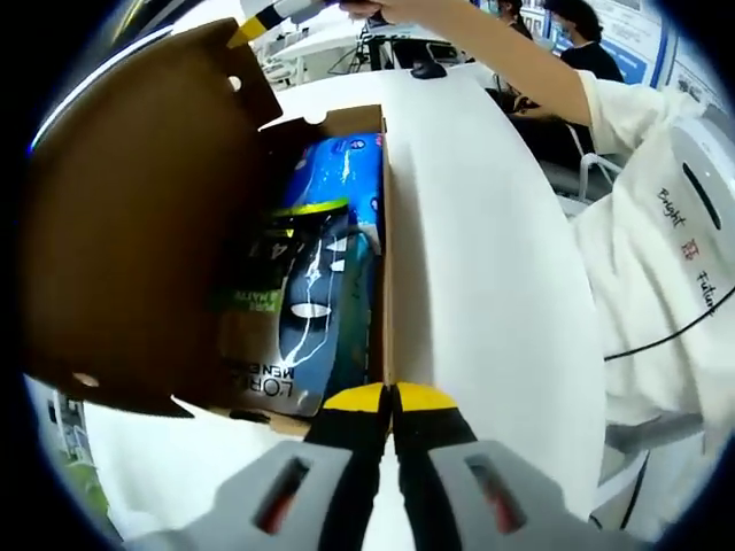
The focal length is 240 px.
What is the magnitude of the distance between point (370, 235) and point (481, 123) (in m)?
0.449

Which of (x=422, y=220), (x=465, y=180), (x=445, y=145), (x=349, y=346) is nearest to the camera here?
(x=349, y=346)

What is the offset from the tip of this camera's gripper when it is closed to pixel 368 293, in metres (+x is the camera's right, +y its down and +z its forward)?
(-0.010, -0.040, 0.054)

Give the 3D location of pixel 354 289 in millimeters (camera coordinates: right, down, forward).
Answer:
(-21, 7, 166)

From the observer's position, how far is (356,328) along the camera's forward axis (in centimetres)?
15.7

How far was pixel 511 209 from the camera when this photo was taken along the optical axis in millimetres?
273

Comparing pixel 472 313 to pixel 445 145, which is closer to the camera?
pixel 472 313

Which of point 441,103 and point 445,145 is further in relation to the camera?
point 441,103

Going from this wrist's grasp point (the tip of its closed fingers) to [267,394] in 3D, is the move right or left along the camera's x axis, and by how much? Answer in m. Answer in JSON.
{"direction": "left", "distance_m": 0.074}

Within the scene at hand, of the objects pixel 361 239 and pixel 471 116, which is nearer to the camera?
pixel 361 239

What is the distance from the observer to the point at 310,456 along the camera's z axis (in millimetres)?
54

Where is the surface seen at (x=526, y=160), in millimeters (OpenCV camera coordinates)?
(249, -209, 335)

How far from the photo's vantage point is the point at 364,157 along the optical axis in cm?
24.7

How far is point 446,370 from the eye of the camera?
0.185 m

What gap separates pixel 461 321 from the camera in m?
0.206

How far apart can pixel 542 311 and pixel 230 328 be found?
0.895 ft

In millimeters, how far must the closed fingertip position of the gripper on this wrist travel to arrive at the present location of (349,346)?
31

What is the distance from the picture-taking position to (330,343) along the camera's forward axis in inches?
5.48

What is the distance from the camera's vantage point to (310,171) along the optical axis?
250 millimetres

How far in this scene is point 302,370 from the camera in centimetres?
13.3

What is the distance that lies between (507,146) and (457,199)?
8.39 inches

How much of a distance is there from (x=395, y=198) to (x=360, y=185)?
91 millimetres

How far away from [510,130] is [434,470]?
1.899 ft

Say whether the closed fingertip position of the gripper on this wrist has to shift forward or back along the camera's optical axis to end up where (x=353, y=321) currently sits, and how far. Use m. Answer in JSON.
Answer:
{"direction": "forward", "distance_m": 0.032}

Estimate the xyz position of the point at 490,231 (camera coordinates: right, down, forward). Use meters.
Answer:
(0.122, -0.055, 0.257)

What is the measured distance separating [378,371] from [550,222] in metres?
0.273

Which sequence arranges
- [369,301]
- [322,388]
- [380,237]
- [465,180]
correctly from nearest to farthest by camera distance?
[322,388] < [369,301] < [380,237] < [465,180]
